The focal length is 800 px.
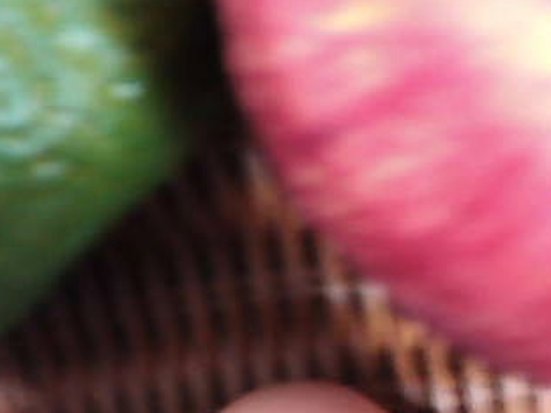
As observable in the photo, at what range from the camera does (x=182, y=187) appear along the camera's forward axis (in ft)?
0.382

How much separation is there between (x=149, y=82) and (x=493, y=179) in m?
0.039

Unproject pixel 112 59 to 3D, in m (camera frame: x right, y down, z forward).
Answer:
(-0.014, -0.012, 0.070)

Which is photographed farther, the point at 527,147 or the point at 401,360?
the point at 401,360

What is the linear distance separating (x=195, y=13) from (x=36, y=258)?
0.091ft

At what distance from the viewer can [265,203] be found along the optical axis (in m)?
0.116

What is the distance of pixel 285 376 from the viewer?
0.122 m

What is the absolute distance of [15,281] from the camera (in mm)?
80

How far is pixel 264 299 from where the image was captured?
0.392ft

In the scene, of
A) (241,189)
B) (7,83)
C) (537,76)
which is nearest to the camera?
(537,76)

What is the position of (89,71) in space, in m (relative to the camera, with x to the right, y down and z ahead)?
(-0.015, -0.011, 0.069)

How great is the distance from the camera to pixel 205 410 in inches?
4.93

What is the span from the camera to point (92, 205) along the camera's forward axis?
3.14 inches

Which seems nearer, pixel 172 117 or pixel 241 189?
pixel 172 117

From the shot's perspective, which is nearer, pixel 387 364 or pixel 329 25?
pixel 329 25

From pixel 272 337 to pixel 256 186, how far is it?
2.4 cm

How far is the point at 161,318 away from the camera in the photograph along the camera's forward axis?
122mm

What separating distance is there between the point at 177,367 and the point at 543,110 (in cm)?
9.2

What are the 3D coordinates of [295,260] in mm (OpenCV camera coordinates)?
(3, 8, 117)

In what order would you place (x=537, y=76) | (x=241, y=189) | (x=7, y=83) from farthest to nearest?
1. (x=241, y=189)
2. (x=7, y=83)
3. (x=537, y=76)

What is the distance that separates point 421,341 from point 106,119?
0.065 meters

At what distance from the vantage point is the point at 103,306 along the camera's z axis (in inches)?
4.82
